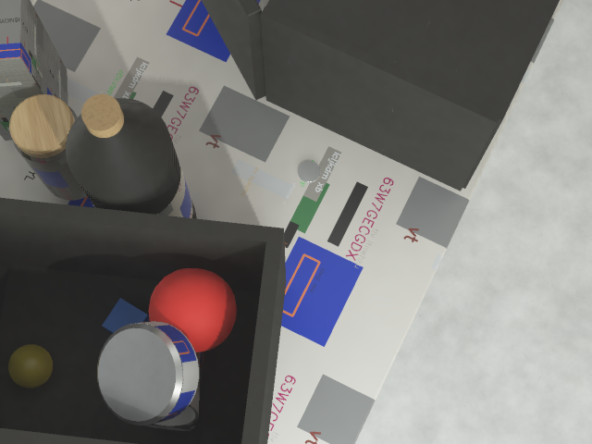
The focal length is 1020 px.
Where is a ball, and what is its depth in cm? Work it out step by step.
Pixel: (30, 365)
Edges: (8, 365), (52, 365)
Size in the image = 52 - 8 = 44 px
True size ≈ 4.1 cm
Depth = focal length * true size / size in the image = 1020 * 4.1 / 44 = 95.0 cm
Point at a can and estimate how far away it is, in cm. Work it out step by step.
Pixel: (147, 373)
Edges: (97, 373), (199, 373)
Size in the image = 199 - 97 = 102 px
True size ≈ 8.7 cm
Depth = focal length * true size / size in the image = 1020 * 8.7 / 102 = 87.0 cm
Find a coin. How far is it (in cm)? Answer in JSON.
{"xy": [309, 171], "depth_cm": 109.2}
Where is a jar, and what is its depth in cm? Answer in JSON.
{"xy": [46, 142], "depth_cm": 94.4}
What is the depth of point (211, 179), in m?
1.091
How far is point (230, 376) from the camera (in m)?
1.033
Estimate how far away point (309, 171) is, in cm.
109.2
